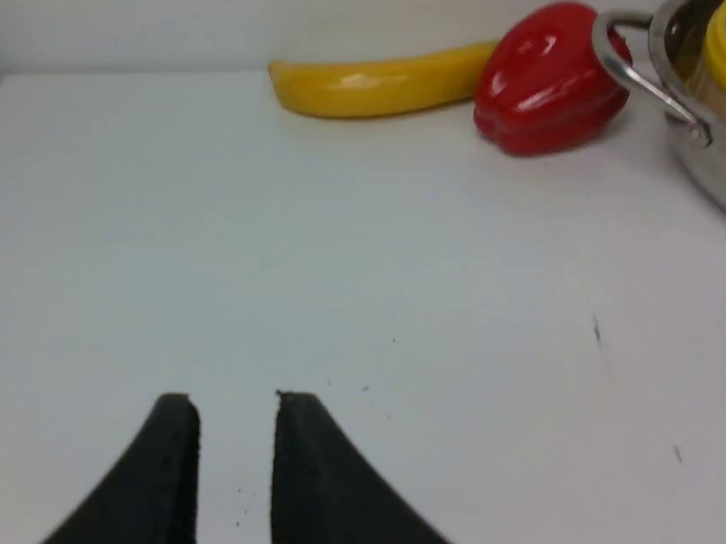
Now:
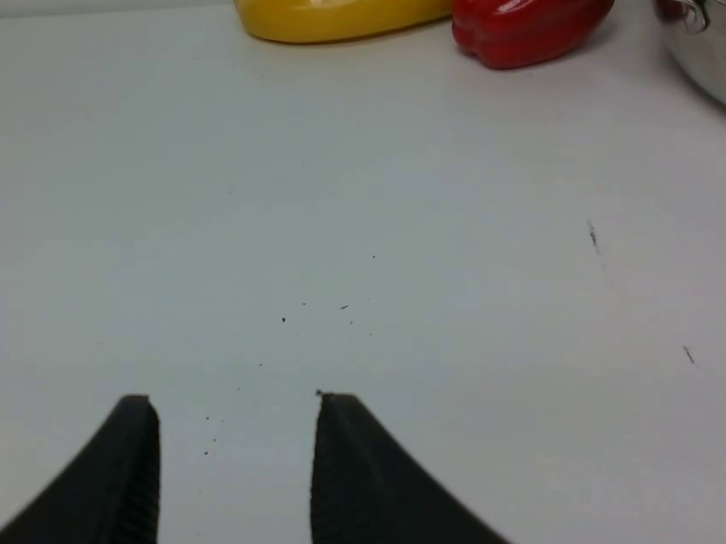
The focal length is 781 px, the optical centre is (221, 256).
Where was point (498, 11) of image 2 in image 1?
[517, 107]
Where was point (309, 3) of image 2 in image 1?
[341, 82]
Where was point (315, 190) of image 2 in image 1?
[341, 271]
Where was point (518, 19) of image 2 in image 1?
[535, 116]
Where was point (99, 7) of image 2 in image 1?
[142, 67]
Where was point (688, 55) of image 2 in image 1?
[692, 163]
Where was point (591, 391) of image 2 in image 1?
[583, 490]
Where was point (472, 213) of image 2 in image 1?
[484, 305]
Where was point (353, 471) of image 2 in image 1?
on the gripper
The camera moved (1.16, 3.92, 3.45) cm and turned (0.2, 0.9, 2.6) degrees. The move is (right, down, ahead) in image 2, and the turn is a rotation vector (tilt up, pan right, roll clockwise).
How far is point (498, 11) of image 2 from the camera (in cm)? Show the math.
Match in image 1: (517, 107)
Lens distortion: small
Without the rotation = (517, 107) rotated by (-0.2, -0.9, -2.6) degrees = (496, 98)
Shift in y = 98 - 11 = 87 px
Pixels from centre = 98 - 256 = -158 px
Depth = (focal length × move down - pixels from centre × move ahead) / shift = (781 × 3.92 - (-158) × 3.45) / 87 = (3061.52 - (-545.1)) / 87 = 3606.62 / 87 = 41.5 cm
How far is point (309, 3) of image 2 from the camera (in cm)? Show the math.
Match in image 1: (341, 82)
Lens distortion: small
Without the rotation = (341, 82) rotated by (-0.2, -0.9, -2.6) degrees = (320, 80)
Shift in y = 80 - 3 = 77 px
Pixels from centre = 80 - 256 = -176 px
Depth = (focal length × move down - pixels from centre × move ahead) / shift = (781 × 3.92 - (-176) × 3.45) / 77 = (3061.52 - (-607.2)) / 77 = 3668.72 / 77 = 47.6 cm
